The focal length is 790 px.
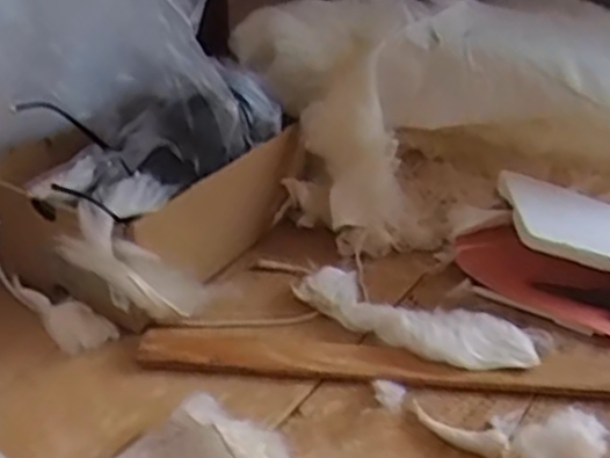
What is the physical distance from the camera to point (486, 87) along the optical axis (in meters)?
0.936

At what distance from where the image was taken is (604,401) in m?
0.703

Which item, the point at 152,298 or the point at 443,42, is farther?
the point at 443,42

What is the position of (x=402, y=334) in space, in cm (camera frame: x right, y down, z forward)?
(9.5, 10.2, 75.4)

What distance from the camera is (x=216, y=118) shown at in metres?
0.825

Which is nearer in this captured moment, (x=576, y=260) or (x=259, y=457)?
(x=259, y=457)

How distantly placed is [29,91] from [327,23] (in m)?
0.363

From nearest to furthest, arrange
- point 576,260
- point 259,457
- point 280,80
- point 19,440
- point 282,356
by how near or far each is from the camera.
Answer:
point 259,457 < point 19,440 < point 282,356 < point 576,260 < point 280,80

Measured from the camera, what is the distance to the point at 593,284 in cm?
83.6

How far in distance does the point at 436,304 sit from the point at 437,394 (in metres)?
0.143

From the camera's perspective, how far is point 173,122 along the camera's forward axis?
0.835 meters

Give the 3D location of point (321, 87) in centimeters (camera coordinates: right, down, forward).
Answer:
(2.0, -15.8, 91.0)

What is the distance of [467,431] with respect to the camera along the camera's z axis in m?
0.666

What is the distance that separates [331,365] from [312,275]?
132 millimetres

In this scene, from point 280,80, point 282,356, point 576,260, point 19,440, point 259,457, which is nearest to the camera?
point 259,457

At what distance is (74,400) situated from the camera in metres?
0.692

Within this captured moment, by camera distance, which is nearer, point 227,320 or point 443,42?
point 227,320

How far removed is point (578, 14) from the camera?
3.611ft

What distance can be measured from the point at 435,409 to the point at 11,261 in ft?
1.442

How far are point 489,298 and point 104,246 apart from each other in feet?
1.327

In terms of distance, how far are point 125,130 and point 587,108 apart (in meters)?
0.522

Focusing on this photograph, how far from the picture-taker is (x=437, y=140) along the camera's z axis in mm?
990

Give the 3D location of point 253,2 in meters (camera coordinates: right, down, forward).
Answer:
(-0.089, -0.398, 1.457)
